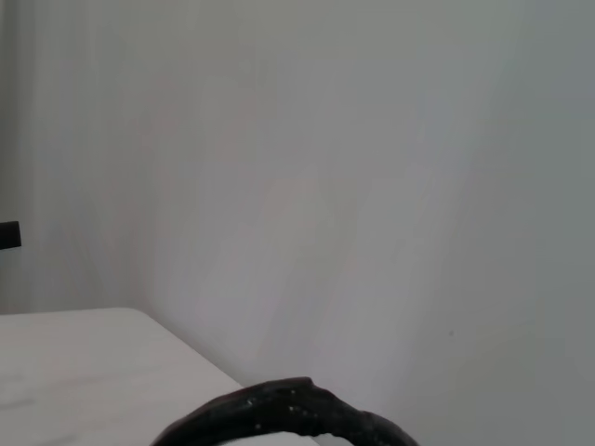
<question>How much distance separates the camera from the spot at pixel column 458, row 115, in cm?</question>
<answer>43.3 centimeters</answer>
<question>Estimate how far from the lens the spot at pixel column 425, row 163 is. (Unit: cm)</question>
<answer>45.3 centimeters</answer>
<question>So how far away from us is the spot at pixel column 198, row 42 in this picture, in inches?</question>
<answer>26.7 inches</answer>
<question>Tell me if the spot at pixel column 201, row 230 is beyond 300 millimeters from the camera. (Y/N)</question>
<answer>Y</answer>
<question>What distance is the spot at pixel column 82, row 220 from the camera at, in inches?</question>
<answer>36.4 inches</answer>
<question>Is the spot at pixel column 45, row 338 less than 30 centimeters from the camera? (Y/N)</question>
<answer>N</answer>
